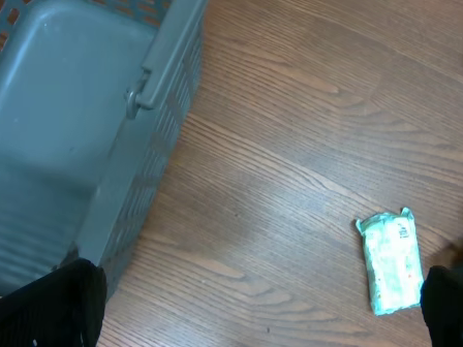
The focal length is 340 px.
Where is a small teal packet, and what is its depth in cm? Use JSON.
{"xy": [387, 229], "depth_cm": 42.8}
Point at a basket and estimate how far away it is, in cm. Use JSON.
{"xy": [65, 52], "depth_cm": 44.0}
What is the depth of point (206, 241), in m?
0.439
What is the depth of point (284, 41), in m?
0.472
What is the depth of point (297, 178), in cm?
45.4
